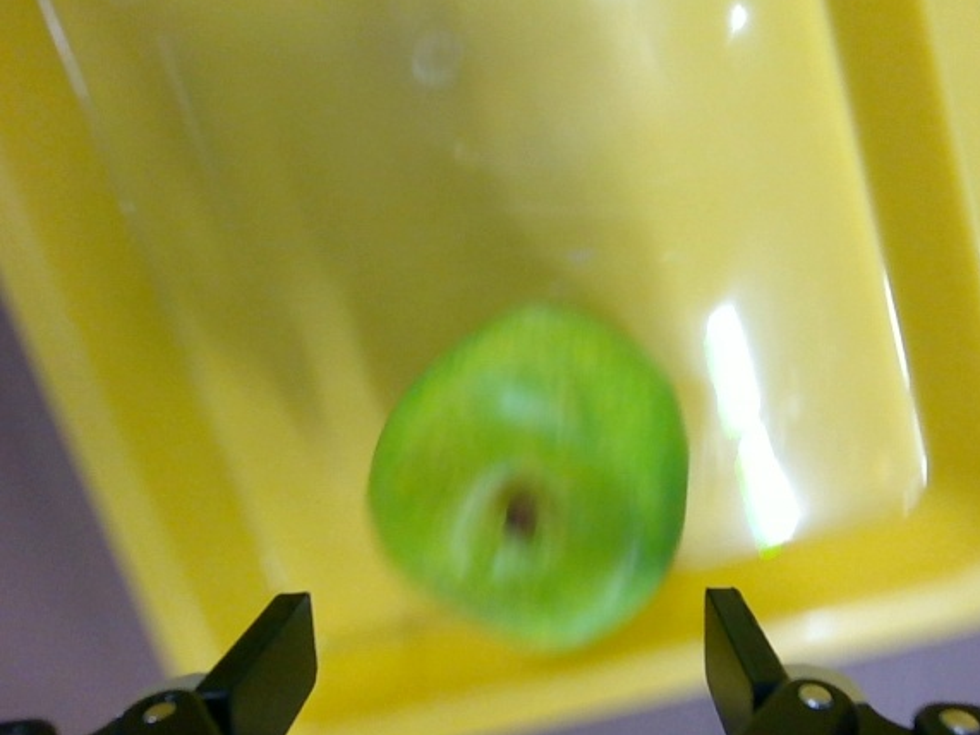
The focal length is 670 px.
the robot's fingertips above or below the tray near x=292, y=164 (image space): below
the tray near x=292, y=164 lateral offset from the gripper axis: 6.7 centimetres left
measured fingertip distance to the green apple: 4.1 centimetres
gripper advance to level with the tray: 4.9 centimetres
